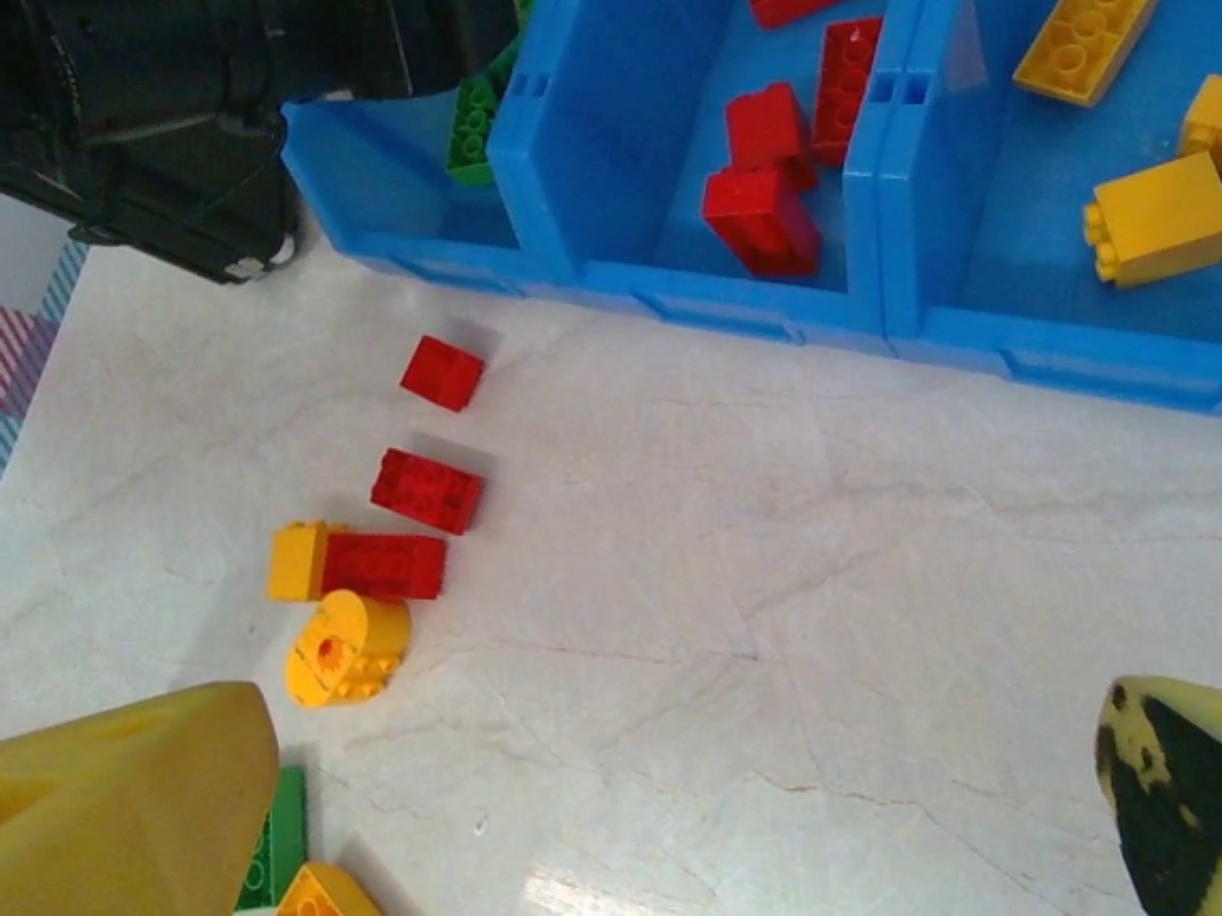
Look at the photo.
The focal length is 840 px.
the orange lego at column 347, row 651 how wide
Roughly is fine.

Roughly 5 cm

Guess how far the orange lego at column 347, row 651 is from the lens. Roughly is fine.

Roughly 41 cm

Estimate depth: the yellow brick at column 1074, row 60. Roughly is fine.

Roughly 34 cm

